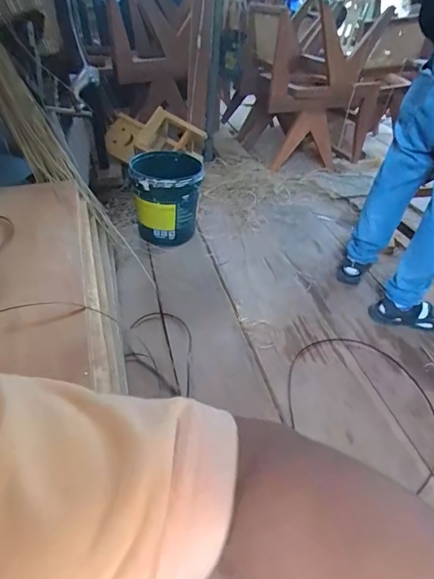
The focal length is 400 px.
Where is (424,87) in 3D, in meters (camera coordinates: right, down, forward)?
(0.619, -0.601, 1.182)

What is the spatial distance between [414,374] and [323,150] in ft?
5.696

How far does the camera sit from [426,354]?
1.314 m

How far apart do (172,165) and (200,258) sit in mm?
425

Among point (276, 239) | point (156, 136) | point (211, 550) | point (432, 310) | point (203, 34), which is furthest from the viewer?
point (156, 136)

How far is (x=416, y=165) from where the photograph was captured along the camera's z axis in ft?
4.229

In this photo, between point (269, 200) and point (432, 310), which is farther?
point (269, 200)

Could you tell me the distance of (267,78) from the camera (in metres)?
2.307

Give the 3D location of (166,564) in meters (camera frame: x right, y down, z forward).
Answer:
(-0.017, 0.092, 0.132)

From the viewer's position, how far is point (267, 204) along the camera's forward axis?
2.009 metres

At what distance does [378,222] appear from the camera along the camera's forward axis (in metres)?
1.460

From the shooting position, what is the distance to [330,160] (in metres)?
2.649

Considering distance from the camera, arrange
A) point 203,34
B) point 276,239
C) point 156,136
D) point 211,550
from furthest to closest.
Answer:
point 156,136 → point 203,34 → point 276,239 → point 211,550

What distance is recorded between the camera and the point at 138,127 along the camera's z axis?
2410 millimetres

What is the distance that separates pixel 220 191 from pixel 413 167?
3.643ft

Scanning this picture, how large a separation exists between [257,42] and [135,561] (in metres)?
2.641

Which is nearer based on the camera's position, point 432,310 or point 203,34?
point 432,310

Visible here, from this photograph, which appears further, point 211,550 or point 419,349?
point 419,349

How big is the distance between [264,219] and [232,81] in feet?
3.875

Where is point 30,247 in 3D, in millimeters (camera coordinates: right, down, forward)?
(-567, -127, 1203)

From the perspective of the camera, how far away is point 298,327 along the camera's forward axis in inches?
54.55

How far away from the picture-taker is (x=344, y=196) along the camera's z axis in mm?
2213

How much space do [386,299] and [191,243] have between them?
834 mm
